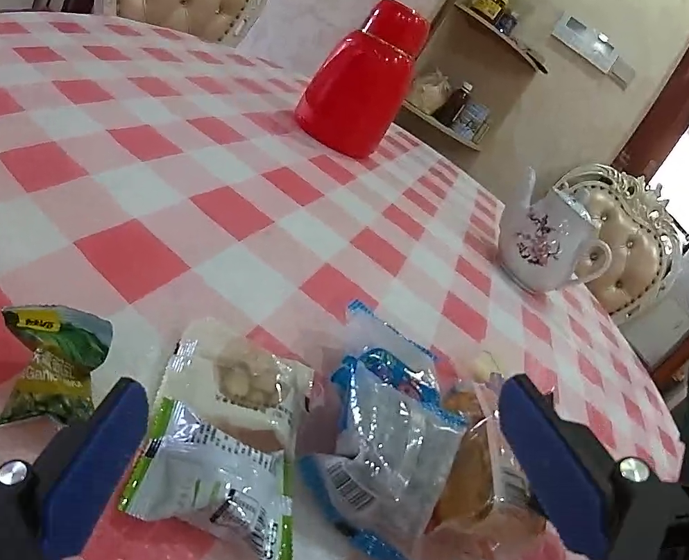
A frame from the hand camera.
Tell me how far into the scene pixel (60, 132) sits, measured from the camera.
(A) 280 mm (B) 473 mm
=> A
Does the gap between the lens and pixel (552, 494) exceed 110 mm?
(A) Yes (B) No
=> B
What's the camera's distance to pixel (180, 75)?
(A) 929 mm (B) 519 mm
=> B
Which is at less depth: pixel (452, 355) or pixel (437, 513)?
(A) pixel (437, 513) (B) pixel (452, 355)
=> A
